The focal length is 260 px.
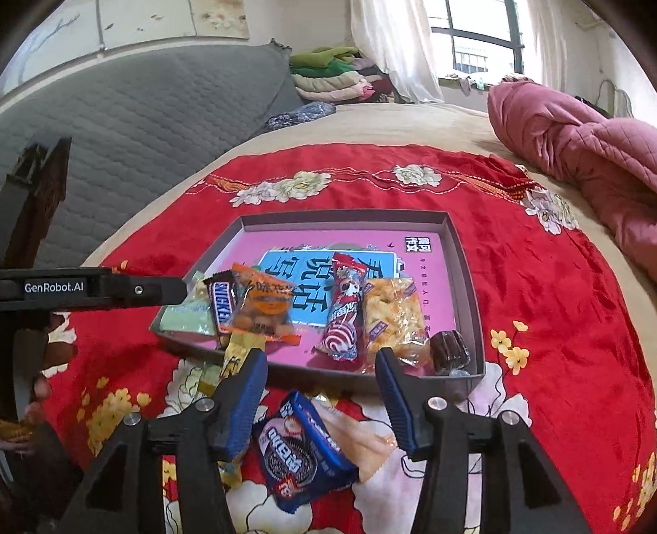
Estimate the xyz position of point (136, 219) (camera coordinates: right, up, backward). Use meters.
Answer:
(-0.514, 0.140, -0.548)

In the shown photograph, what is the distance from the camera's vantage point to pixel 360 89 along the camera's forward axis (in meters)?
1.483

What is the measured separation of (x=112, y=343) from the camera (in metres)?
0.226

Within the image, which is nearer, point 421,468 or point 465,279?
point 421,468

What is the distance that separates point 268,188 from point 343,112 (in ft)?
3.446

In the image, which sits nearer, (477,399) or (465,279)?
(477,399)

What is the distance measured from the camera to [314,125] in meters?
1.012

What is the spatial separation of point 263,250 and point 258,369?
25.6 cm

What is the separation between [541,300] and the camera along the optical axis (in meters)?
0.200

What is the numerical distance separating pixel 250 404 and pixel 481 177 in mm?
510

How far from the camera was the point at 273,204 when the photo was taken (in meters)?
0.450

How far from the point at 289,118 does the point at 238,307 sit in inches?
47.09

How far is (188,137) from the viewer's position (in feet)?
2.484

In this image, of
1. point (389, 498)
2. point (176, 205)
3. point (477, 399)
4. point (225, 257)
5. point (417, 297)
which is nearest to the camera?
point (389, 498)

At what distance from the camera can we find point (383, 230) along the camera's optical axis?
1.099 feet

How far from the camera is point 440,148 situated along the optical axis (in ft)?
2.010

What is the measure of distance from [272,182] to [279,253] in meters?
0.260

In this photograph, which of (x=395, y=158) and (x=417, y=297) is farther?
(x=395, y=158)

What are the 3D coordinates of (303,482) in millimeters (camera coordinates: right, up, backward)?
(-13, -120, -107)

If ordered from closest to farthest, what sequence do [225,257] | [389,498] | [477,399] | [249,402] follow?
1. [249,402]
2. [389,498]
3. [477,399]
4. [225,257]

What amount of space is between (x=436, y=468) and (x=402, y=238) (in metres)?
0.291

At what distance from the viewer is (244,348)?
6.57 inches

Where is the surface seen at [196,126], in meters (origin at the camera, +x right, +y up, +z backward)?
(-0.493, 0.547, -0.785)
